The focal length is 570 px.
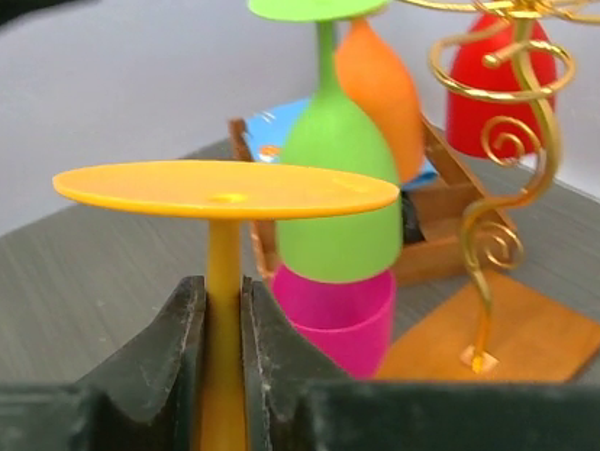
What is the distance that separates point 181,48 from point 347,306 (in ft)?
1.879

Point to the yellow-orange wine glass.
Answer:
(225,189)

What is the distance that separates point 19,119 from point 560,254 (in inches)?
26.95

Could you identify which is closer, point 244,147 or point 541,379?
point 541,379

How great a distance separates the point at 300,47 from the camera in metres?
0.963

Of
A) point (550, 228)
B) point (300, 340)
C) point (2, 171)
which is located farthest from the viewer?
point (2, 171)

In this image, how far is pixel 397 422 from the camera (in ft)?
0.111

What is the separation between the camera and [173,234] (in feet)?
2.319

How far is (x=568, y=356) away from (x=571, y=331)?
0.095 feet

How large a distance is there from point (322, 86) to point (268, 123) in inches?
18.74

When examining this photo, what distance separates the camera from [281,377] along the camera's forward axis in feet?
0.270

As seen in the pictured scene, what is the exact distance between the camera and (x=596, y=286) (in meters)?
0.587

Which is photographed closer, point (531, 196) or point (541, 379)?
point (531, 196)

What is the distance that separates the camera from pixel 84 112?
2.589 feet

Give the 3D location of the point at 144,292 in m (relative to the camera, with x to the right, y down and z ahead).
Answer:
(-0.176, 0.075, 0.628)

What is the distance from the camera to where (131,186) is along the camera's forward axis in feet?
0.396

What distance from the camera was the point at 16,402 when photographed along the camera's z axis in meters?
0.032

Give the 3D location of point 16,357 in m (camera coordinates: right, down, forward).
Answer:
(-0.296, 0.138, 0.564)
